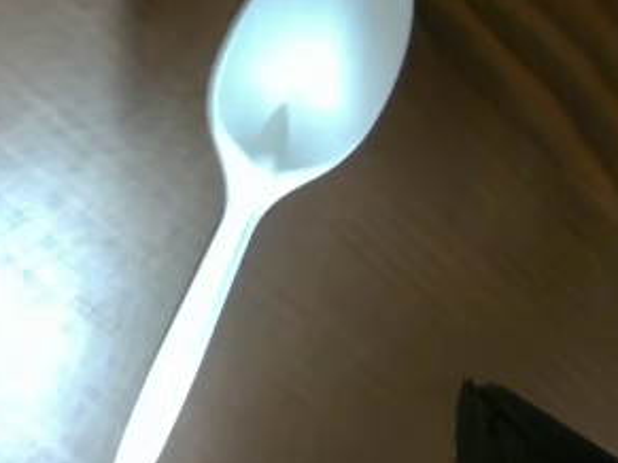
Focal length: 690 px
hey which is further back, the loose spoon at 289,92 or the spot at 292,332
the spot at 292,332

hey which is further back, the spot at 534,396 or the spot at 28,302
the spot at 534,396

hey which is further back, the spot at 170,20 or the spot at 355,440
the spot at 355,440

